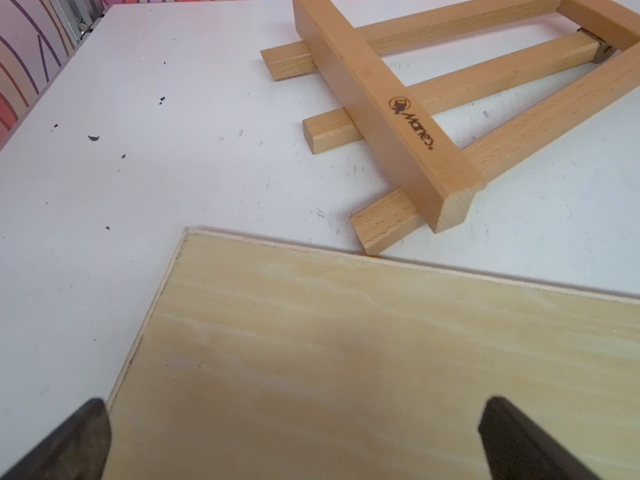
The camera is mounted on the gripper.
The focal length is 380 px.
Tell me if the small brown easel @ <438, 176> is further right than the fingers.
Yes.
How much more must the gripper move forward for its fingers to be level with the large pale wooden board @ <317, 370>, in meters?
0.048
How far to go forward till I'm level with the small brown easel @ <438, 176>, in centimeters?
9.0
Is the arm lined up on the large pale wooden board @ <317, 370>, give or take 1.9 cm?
No.
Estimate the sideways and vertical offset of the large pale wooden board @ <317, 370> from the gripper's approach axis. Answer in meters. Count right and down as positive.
[0.009, 0.039]
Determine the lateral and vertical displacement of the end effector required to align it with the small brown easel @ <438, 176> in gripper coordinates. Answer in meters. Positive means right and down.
[0.062, -0.024]
